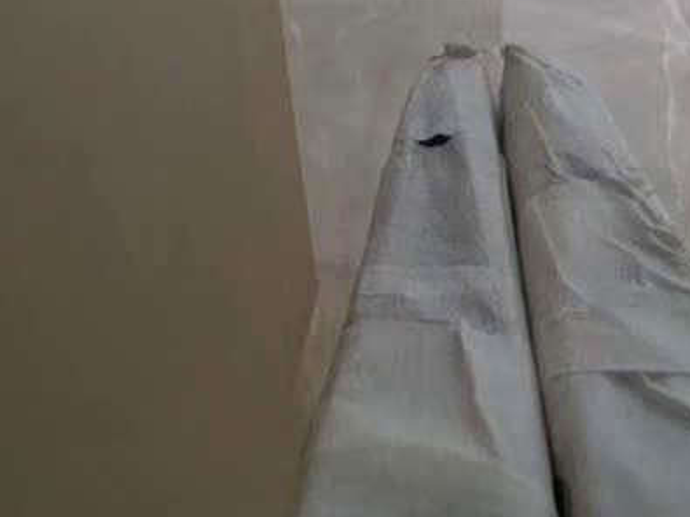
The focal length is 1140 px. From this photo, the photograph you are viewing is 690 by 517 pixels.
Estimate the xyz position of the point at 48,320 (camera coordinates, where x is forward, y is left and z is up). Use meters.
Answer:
(0.291, 0.074, -0.015)

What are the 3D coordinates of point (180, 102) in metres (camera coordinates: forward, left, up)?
(0.420, 0.060, 0.058)

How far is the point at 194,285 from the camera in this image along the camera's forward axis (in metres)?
0.446

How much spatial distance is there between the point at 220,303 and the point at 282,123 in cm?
26.8

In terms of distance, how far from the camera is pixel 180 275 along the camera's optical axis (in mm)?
425

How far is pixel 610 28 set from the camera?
1.143 meters

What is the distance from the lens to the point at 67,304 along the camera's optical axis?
30.2 centimetres

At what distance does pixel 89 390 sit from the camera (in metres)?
0.324

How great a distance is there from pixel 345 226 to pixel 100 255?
67.9 cm

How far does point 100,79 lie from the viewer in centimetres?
32.2

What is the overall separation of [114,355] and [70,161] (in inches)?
2.80

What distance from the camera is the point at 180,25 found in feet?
1.360

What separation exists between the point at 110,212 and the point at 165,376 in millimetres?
90

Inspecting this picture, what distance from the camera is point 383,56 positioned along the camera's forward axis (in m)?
1.136

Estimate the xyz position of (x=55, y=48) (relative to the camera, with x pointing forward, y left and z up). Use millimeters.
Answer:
(282, 72, 52)

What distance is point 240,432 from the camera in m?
0.539
